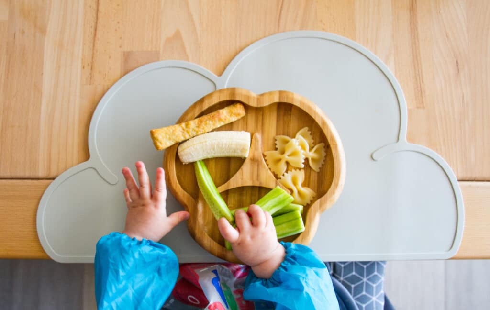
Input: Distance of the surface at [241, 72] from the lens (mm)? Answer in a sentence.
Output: The surface at [241, 72] appears at a camera distance of 560 mm.
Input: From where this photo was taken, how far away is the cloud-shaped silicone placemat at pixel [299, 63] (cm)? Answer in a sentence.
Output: The range from the camera to the cloud-shaped silicone placemat at pixel [299, 63] is 56.1 cm.
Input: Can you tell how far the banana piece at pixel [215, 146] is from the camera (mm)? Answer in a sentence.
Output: Seen from the camera, the banana piece at pixel [215, 146] lies at a depth of 506 mm.
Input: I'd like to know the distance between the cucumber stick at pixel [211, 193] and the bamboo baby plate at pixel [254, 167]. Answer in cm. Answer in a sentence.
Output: The actual distance between the cucumber stick at pixel [211, 193] and the bamboo baby plate at pixel [254, 167] is close to 5.4 cm.
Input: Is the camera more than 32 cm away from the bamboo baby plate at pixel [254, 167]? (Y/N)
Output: Y
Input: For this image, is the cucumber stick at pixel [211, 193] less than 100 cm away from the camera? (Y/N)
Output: Y
